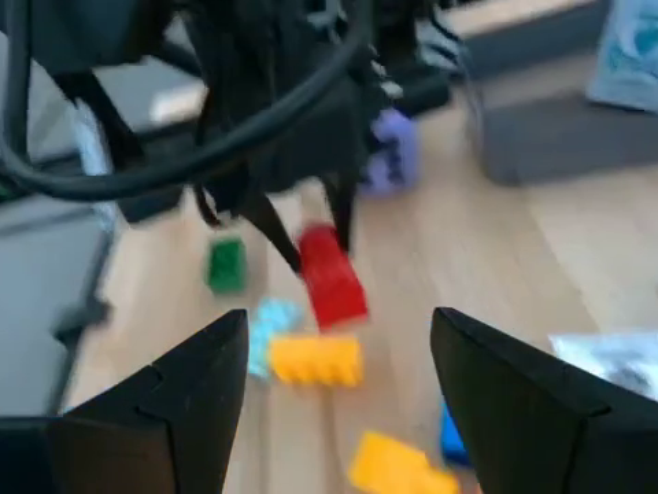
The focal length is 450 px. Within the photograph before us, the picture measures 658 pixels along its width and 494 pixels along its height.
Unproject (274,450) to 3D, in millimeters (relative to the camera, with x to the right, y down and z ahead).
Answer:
(-38, 140, 301)

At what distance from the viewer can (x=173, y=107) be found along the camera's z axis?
65.8 cm

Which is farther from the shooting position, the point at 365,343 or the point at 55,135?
the point at 55,135

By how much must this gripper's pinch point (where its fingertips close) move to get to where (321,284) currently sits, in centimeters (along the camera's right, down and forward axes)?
(-0.7, 0.1, 13.3)

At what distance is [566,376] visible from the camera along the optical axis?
7.1 cm

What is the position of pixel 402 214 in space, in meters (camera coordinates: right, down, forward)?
(0.067, -0.030, 0.418)

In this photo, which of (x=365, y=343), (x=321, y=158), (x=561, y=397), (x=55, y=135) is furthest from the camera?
(x=55, y=135)

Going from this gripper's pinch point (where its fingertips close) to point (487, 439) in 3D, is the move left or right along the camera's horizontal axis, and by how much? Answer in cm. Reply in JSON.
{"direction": "right", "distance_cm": 2.7}

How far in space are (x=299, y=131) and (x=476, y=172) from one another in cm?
30.6

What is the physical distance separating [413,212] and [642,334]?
7.69 inches

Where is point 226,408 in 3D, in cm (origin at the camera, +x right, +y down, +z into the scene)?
(-2.0, 3.1, 8.3)

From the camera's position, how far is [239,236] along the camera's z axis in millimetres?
450

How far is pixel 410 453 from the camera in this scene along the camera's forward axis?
25.5 centimetres

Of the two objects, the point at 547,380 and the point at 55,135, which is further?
the point at 55,135

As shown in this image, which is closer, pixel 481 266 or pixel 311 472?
pixel 311 472

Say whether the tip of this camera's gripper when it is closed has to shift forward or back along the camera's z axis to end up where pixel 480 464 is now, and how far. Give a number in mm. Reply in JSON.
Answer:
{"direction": "back", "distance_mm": 25}

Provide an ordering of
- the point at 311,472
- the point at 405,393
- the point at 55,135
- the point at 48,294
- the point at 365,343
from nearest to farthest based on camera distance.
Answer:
the point at 311,472 → the point at 405,393 → the point at 365,343 → the point at 48,294 → the point at 55,135

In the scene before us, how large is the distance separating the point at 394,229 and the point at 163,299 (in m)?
0.23

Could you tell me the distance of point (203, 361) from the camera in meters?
0.07

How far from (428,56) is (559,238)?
0.27 metres

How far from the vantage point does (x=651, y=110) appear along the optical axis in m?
0.42

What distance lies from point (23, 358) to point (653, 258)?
1.82m

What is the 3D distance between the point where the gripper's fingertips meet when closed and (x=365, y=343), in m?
0.24

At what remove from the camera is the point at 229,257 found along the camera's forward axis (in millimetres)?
402

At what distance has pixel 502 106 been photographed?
482 millimetres

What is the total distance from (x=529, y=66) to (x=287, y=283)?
0.37 meters

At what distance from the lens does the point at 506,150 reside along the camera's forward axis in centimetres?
38.6
